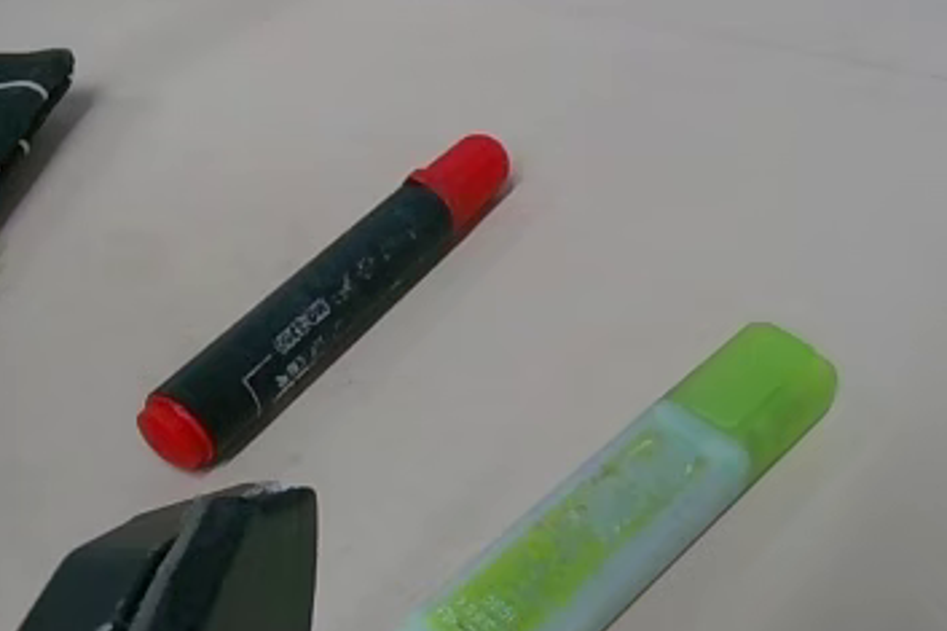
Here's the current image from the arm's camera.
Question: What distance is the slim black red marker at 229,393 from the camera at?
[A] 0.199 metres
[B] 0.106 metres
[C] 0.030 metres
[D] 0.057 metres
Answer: [A] 0.199 metres

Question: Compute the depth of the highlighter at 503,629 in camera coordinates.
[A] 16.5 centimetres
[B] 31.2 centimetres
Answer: [A] 16.5 centimetres

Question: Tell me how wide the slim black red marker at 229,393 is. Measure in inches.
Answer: 0.7 inches

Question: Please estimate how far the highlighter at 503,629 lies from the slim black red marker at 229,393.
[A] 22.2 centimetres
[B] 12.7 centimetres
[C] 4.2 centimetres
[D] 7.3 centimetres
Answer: [D] 7.3 centimetres

